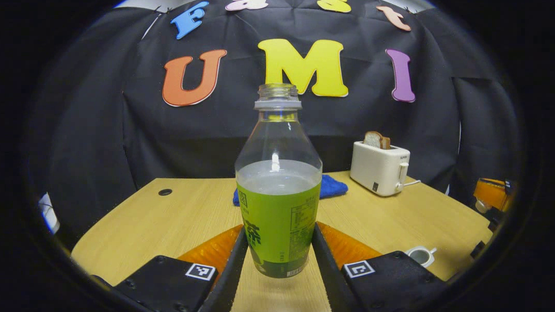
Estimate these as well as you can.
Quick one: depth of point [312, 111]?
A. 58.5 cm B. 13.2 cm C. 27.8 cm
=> A. 58.5 cm
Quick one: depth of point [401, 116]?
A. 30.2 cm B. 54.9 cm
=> B. 54.9 cm
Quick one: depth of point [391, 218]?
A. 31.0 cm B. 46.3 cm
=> A. 31.0 cm
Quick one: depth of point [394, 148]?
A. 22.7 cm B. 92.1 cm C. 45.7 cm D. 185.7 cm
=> C. 45.7 cm
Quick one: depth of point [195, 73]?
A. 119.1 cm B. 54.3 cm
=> B. 54.3 cm
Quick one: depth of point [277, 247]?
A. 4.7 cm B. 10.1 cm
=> B. 10.1 cm
